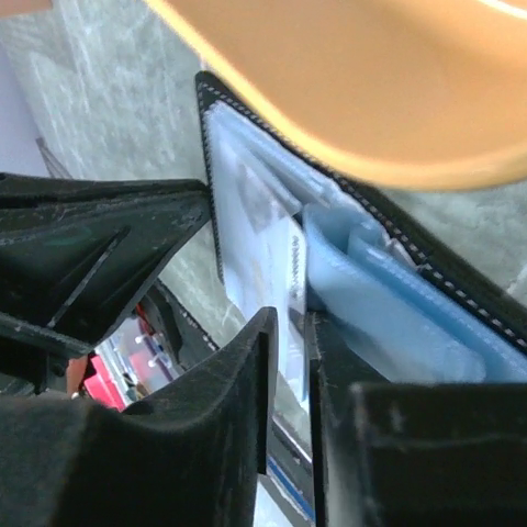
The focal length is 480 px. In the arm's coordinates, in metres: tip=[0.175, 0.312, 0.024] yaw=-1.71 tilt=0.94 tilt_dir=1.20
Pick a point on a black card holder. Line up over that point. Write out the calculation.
Black card holder: pixel (447, 271)
Going straight down, the gripper lands at: (296, 319)
Gap right in the image ≈ 0.042 m
Gap up in the image ≈ 0.041 m
Image right, in the arm's axes = (cos(yaw), sin(yaw)) = (cos(-1.71), sin(-1.71)) = (-0.139, -0.990)
Image up, in the arm's axes = (-sin(yaw), cos(yaw)) = (0.990, -0.139)
Move = gap right × image right + gap up × image up = 0.042 × (-0.139, -0.990) + 0.041 × (0.990, -0.139) = (0.035, -0.047) m
New position = tip + move = (0.175, 0.312) + (0.035, -0.047) = (0.210, 0.265) m
Distance to move = √(0.035² + (-0.047)²) = 0.059 m
Lined up already (within 0.02 m)? 0.059 ≥ 0.02, so no
